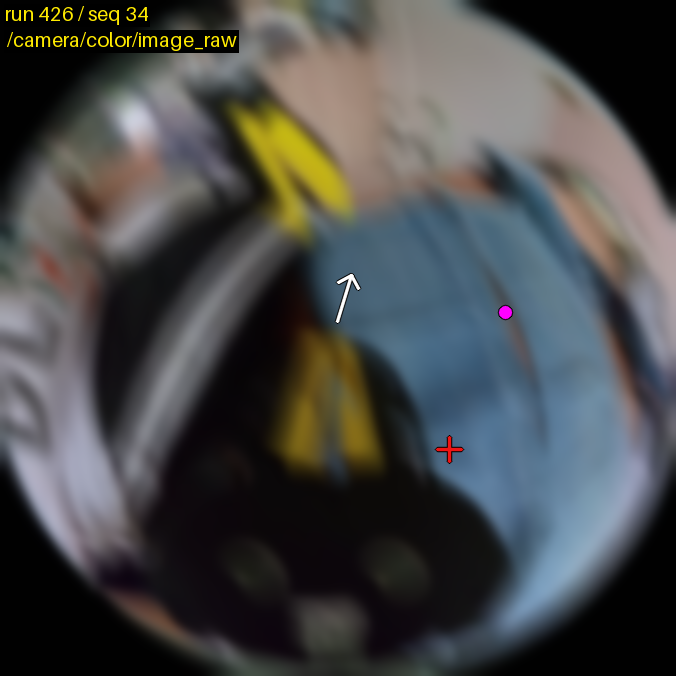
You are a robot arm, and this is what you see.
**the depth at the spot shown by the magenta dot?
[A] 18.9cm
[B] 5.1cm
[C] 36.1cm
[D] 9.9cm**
[A]

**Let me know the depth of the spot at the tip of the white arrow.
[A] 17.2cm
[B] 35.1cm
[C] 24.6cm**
[C]

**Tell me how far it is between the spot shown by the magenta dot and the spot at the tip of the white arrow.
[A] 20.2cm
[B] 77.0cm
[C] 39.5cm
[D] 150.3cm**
[A]

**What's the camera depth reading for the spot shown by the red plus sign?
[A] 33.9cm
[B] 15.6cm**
[B]

